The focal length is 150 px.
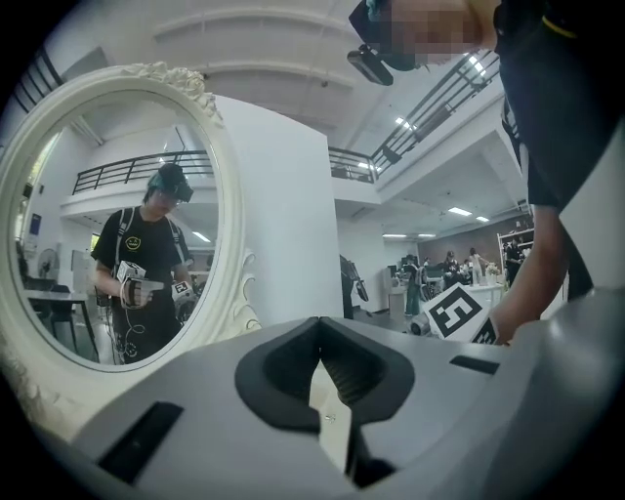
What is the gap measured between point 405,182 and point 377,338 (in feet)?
10.874

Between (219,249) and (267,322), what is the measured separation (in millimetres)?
387

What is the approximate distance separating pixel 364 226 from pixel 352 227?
18.38 inches

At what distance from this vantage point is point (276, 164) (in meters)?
0.714

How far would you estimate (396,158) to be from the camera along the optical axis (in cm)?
276.7

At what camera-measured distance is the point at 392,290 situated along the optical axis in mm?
3819

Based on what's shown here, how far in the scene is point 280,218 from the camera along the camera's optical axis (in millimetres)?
674

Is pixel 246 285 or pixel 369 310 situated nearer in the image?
pixel 246 285

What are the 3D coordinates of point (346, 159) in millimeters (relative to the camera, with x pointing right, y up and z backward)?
(756, 2147, -3206)

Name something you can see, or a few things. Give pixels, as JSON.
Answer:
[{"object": "ornate mirror", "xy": [106, 215]}]

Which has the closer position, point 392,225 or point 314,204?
point 314,204

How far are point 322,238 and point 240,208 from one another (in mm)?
470

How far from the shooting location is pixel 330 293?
2.391 feet

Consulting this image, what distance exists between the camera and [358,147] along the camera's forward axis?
3491 millimetres

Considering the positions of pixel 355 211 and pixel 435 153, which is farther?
pixel 355 211

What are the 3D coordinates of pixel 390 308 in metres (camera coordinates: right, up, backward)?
(2.054, -1.630, -3.615)

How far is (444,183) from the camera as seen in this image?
7.666 feet

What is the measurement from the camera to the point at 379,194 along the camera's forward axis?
313.1 centimetres
